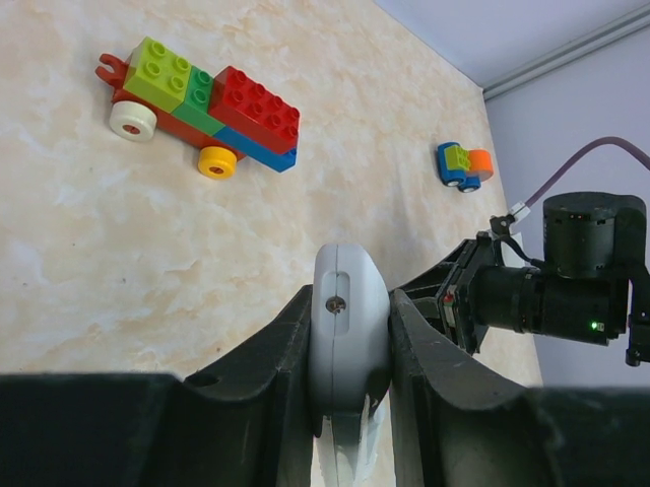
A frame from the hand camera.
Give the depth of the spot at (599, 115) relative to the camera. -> 75.1 cm
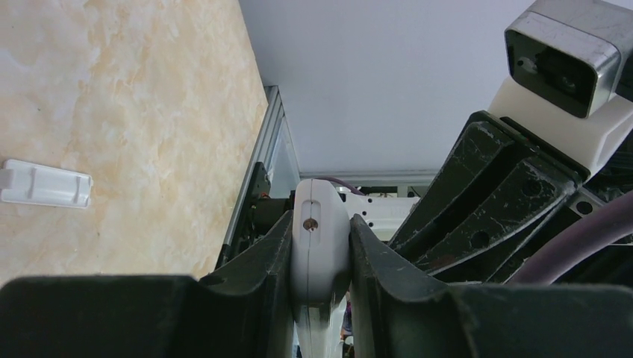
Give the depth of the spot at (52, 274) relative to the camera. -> 20.3 cm
